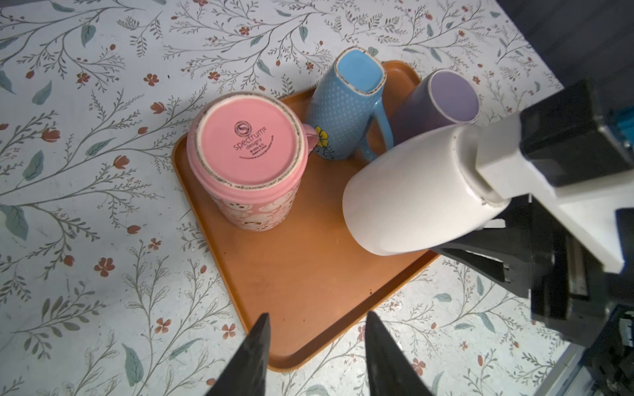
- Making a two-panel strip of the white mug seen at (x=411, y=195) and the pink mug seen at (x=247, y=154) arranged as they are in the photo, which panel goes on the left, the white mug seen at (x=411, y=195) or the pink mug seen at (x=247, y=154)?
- The pink mug.
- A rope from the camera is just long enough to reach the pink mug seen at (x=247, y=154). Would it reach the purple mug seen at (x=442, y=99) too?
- No.
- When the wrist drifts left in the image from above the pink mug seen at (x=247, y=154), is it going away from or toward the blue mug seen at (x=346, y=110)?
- Away from.
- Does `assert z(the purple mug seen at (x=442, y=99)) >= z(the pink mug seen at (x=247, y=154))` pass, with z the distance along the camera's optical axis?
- Yes.
